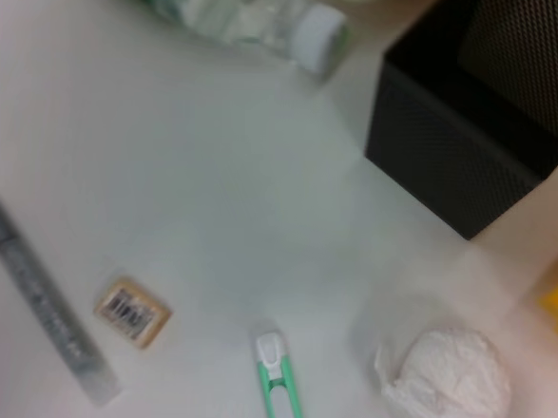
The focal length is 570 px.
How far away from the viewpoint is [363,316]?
0.947 ft

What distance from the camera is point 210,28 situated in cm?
33.9

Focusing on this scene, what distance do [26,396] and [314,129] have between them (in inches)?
7.97

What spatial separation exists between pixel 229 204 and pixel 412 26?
0.140 metres

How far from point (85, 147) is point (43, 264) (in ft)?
0.223

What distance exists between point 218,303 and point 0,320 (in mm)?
114

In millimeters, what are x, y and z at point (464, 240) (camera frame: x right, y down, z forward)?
(94, 16, 294)

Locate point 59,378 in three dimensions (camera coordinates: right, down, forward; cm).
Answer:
(-11.0, 8.5, 29.3)

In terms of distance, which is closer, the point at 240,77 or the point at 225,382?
the point at 225,382

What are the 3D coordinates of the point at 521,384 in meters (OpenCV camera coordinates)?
(0.115, 0.083, 0.275)

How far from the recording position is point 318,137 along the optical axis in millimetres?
315

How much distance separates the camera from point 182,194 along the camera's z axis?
12.33 inches

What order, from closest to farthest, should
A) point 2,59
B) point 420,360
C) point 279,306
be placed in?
1. point 420,360
2. point 279,306
3. point 2,59

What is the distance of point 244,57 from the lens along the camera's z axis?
332 mm

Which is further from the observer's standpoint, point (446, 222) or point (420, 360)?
point (446, 222)

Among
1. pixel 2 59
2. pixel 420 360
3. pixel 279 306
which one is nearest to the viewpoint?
pixel 420 360

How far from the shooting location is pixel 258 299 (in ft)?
0.968

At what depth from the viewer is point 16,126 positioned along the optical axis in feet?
1.089

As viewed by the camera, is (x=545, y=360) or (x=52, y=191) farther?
(x=52, y=191)

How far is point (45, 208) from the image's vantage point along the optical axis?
1.042 ft

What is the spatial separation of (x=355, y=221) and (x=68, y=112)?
0.573 ft

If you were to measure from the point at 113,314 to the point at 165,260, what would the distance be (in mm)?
37

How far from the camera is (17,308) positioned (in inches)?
11.97
